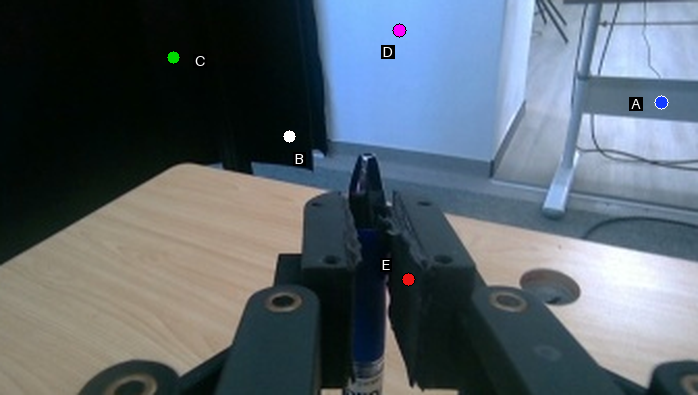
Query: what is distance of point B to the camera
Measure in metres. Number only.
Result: 1.63
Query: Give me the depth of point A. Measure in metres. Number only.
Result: 1.55
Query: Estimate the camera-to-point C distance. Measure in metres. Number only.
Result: 1.44
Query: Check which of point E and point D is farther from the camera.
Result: point D
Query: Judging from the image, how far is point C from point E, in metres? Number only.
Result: 1.55
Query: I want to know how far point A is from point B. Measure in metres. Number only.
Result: 1.27
